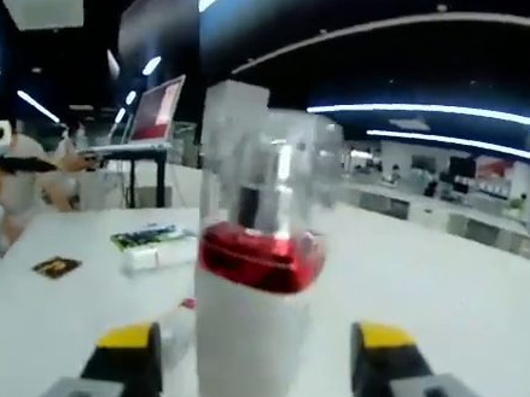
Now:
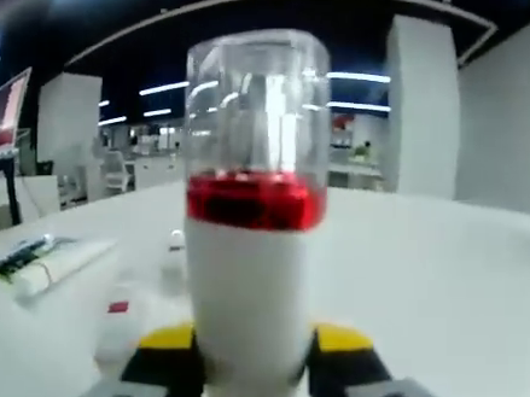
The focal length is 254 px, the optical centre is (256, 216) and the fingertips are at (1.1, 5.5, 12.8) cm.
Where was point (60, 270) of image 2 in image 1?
[173, 258]
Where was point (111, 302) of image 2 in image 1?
[186, 297]
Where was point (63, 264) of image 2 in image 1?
[176, 253]
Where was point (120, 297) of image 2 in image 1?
[191, 296]
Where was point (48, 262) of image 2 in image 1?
[163, 248]
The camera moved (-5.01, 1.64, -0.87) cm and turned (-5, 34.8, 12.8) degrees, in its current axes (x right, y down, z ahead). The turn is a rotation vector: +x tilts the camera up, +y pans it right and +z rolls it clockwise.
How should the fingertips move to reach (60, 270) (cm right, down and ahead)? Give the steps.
Match in image 1: (173, 258)
Lens distortion: too large to triangulate
Depth by eye ≈ 22.4 cm
Right of the camera ≈ -22.6 cm
Down from the camera ≈ 6.3 cm
From the fingertips = (right, down, depth) - fingertips = (-22.6, 6.3, 22.4) - (1.1, 5.5, 12.8) = (-23.7, 0.8, 9.6) cm
Would the fingertips close on that exact spot? no
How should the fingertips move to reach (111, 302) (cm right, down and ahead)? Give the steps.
Match in image 1: (186, 297)
Lens distortion: too large to triangulate
Depth by eye ≈ 16.2 cm
Right of the camera ≈ -11.0 cm
Down from the camera ≈ 6.5 cm
From the fingertips = (right, down, depth) - fingertips = (-11.0, 6.5, 16.2) - (1.1, 5.5, 12.8) = (-12.1, 1.0, 3.4) cm
Would the fingertips close on that exact spot? no
